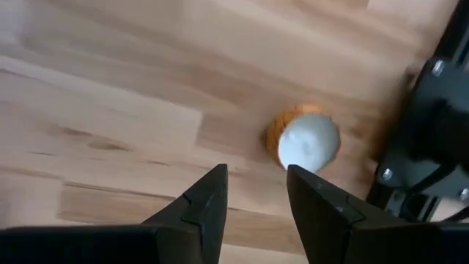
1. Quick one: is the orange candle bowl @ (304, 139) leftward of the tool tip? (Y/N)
N
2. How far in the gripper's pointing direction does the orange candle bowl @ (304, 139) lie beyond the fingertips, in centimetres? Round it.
10 centimetres
